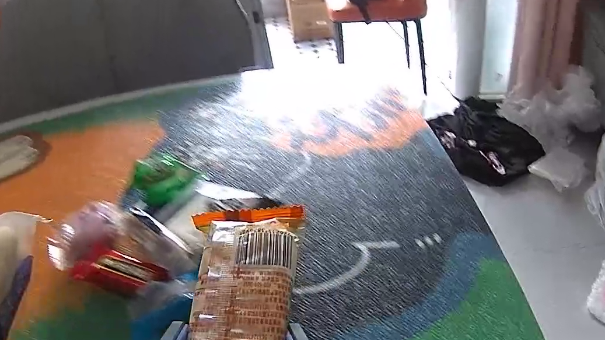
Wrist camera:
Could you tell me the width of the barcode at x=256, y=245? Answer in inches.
0.5 inches wide.

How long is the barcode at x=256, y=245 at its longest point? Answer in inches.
That's around 0.8 inches.

